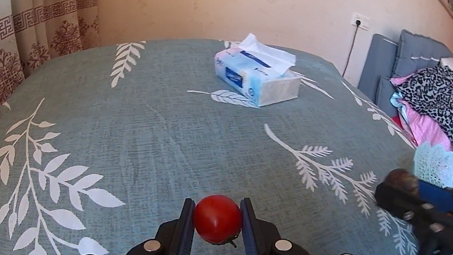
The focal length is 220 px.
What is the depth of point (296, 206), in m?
0.193
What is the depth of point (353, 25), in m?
1.016
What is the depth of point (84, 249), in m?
0.139
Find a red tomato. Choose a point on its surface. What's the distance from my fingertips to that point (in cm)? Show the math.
Where the fingertips would meet: pixel (216, 206), depth: about 13.1 cm
Red tomato: pixel (217, 219), depth: about 10.6 cm
Forward = object depth - fingertip depth = 10.6 - 13.1 = -2.5 cm
Right of the fingertips: about 0.0 cm
Down from the fingertips: about 0.0 cm
Total distance = sqrt(forward^2 + right^2 + down^2) = sqrt((-2.5)^2 + 0.0^2 + 0.0^2) = 2.5 cm
